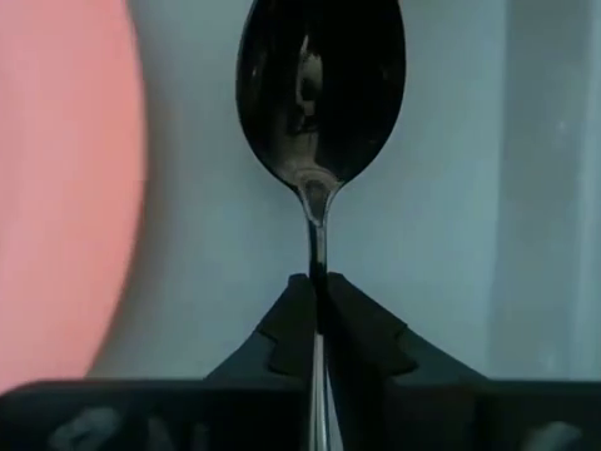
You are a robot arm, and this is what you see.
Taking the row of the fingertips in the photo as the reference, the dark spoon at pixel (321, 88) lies above it.
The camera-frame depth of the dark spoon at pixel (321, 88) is 98 millimetres.
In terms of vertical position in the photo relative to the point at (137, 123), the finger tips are further down.
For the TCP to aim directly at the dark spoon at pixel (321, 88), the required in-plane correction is 2 millimetres to the left and 52 millimetres up.
